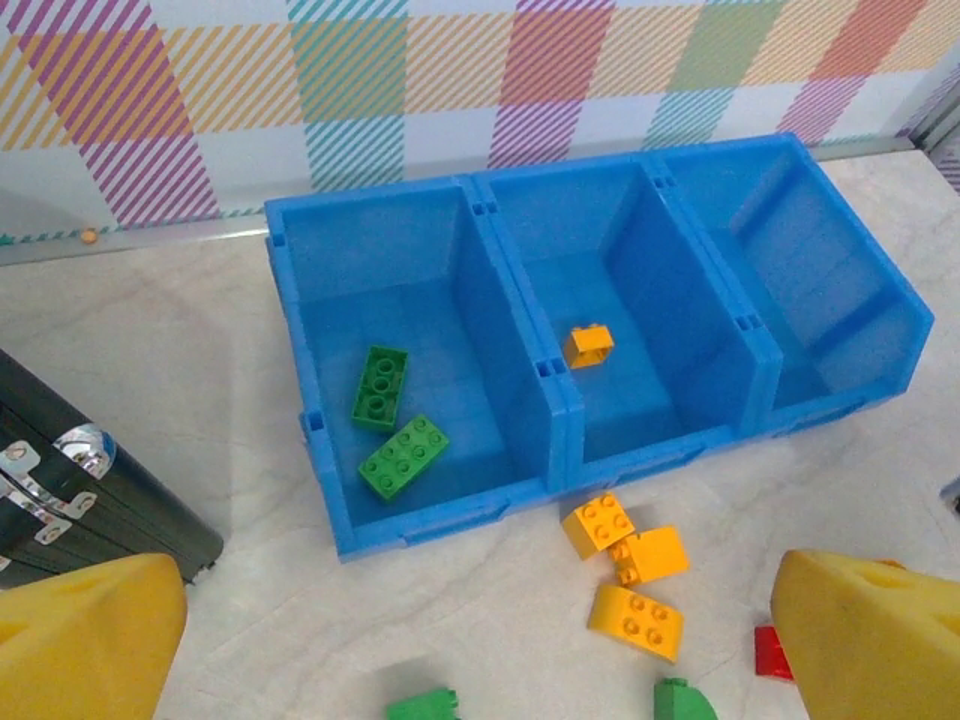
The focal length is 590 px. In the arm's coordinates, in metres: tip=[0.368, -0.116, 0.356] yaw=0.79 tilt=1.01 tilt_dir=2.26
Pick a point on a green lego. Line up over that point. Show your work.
Green lego: at (405, 456)
Going straight down, the gripper lands at: (399, 686)
Error right in the image ≈ -0.004 m
Error up in the image ≈ 0.146 m
Image right, in the arm's axes = (cos(yaw), sin(yaw)) = (cos(0.79), sin(0.79)) = (0.704, 0.710)
Image up, in the arm's axes = (-sin(yaw), cos(yaw)) = (-0.710, 0.704)
Move = error right × image right + error up × image up = -0.004 × (0.704, 0.710) + 0.146 × (-0.710, 0.704) = (-0.106, 0.100) m
New position = tip + move = (0.368, -0.116) + (-0.106, 0.100) = (0.262, -0.016) m
Length of the move = √((-0.106)² + 0.100²) = 0.146 m
Lined up before moving (within 0.02 m)? 0.146 ≥ 0.02, so no
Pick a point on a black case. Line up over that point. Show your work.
Black case: at (81, 506)
Going straight down, the gripper lands at: (399, 686)
Error right in the image ≈ -0.130 m
Error up in the image ≈ 0.052 m
Image right, in the arm's axes = (cos(yaw), sin(yaw)) = (cos(0.79), sin(0.79)) = (0.704, 0.710)
Image up, in the arm's axes = (-sin(yaw), cos(yaw)) = (-0.710, 0.704)
Move = error right × image right + error up × image up = -0.130 × (0.704, 0.710) + 0.052 × (-0.710, 0.704) = (-0.128, -0.056) m
New position = tip + move = (0.368, -0.116) + (-0.128, -0.056) = (0.240, -0.172) m
Length of the move = √((-0.128)² + (-0.056)²) = 0.140 m
Lined up before moving (within 0.02 m)? 0.140 ≥ 0.02, so no
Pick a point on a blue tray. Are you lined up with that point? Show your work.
Blue tray: at (705, 278)
Going straight down, the gripper lands at: (399, 686)
Error right in the image ≈ 0.205 m
Error up in the image ≈ 0.256 m
Image right, in the arm's axes = (cos(yaw), sin(yaw)) = (cos(0.79), sin(0.79)) = (0.704, 0.710)
Image up, in the arm's axes = (-sin(yaw), cos(yaw)) = (-0.710, 0.704)
Move = error right × image right + error up × image up = 0.205 × (0.704, 0.710) + 0.256 × (-0.710, 0.704) = (-0.037, 0.326) m
New position = tip + move = (0.368, -0.116) + (-0.037, 0.326) = (0.331, 0.210) m
Length of the move = √((-0.037)² + 0.326²) = 0.328 m
Lined up (within 0.02 m)? 0.328 ≥ 0.02, so no
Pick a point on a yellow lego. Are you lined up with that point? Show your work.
Yellow lego: at (624, 615)
Going straight down, the gripper lands at: (399, 686)
Error right in the image ≈ 0.149 m
Error up in the image ≈ 0.040 m
Image right, in the arm's axes = (cos(yaw), sin(yaw)) = (cos(0.79), sin(0.79)) = (0.704, 0.710)
Image up, in the arm's axes = (-sin(yaw), cos(yaw)) = (-0.710, 0.704)
Move = error right × image right + error up × image up = 0.149 × (0.704, 0.710) + 0.040 × (-0.710, 0.704) = (0.076, 0.134) m
New position = tip + move = (0.368, -0.116) + (0.076, 0.134) = (0.444, 0.018) m
Length of the move = √(0.076² + 0.134²) = 0.154 m
Lined up (within 0.02 m)? 0.154 ≥ 0.02, so no
